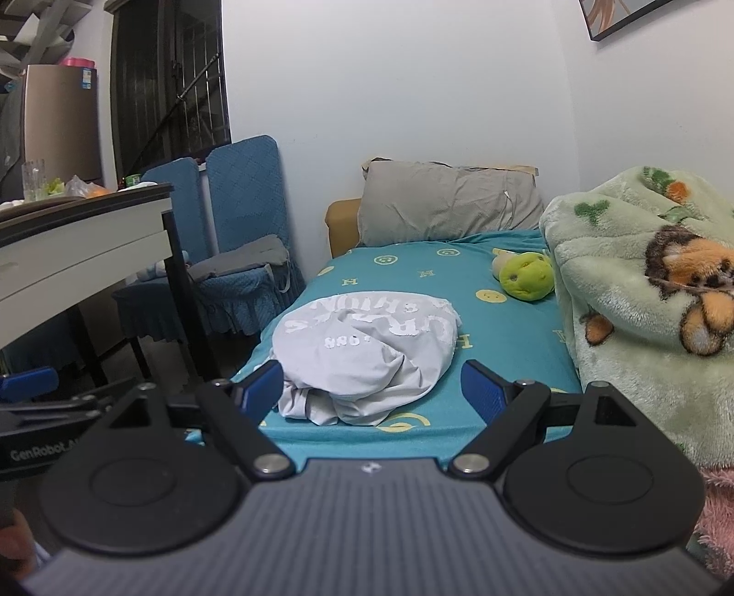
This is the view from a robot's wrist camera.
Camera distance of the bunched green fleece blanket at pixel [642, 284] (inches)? about 9.8 inches
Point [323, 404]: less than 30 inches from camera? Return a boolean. true
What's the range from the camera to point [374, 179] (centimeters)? about 125.4 centimeters
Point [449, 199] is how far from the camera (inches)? about 45.6 inches
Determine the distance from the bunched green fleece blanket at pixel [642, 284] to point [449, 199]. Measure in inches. about 37.7 inches
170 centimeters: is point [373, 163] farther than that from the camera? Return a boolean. false
